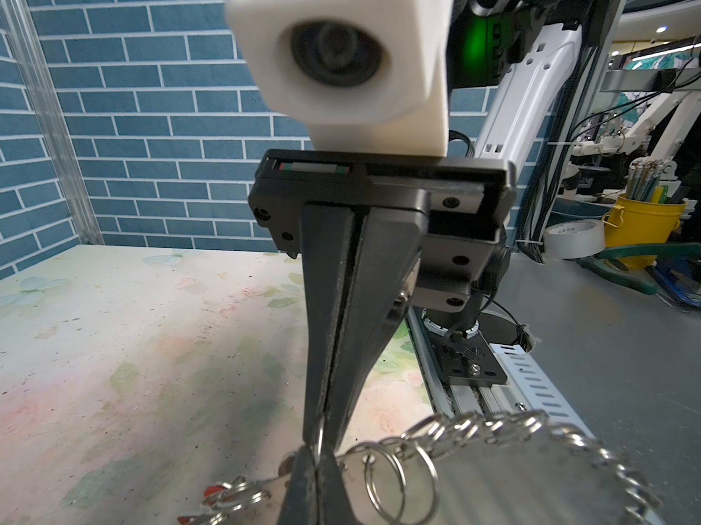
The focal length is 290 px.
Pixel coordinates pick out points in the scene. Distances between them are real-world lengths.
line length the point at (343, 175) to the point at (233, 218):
0.628 metres
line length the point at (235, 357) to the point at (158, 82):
0.553 metres
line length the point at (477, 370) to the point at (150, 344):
0.394 metres
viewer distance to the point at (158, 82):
0.566 metres
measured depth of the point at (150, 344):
0.342 metres
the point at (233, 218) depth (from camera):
0.666 metres
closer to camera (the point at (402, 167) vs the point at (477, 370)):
the point at (402, 167)
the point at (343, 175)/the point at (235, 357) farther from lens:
the point at (235, 357)
